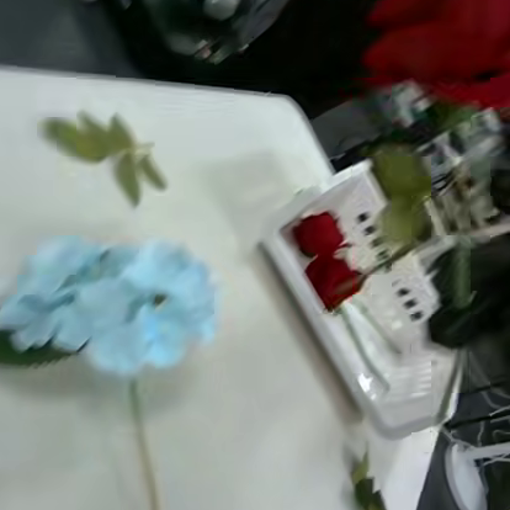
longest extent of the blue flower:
5.9 in.
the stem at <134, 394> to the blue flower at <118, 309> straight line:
5.2 in.
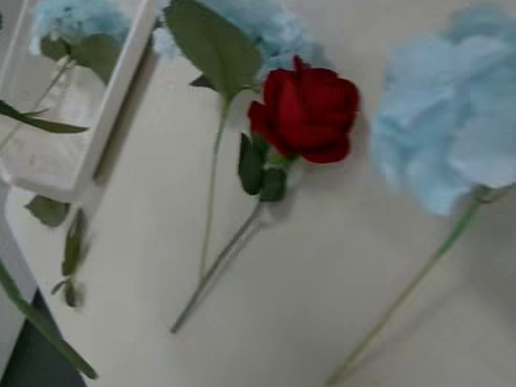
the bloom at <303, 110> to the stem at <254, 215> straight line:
5.2 in.
